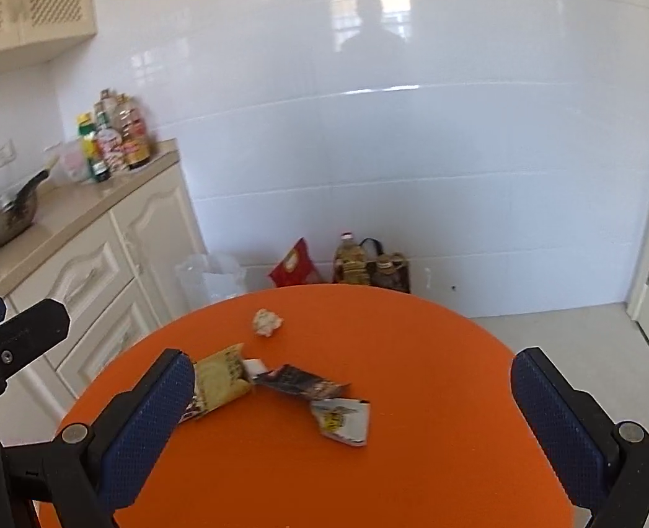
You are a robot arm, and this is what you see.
* **the round orange table at <359, 515> observed depth:** 275 millimetres
* **more distant: the yellow-green snack wrapper at <222, 382> or the crumpled paper ball at <267, 323>:** the crumpled paper ball
* **the point at <286, 175> range from camera:** 1282 millimetres
* **the white-and-yellow wrapper at <343, 419> depth:** 367 millimetres
* **depth of the dark wrapper at <300, 382>:** 412 millimetres
* **the point at <630, 451> or the point at <171, 478> in front:** the point at <630, 451>
* **the point at <331, 177> distance to camera:** 1259 millimetres
* **depth at the point at <128, 216>:** 1063 millimetres
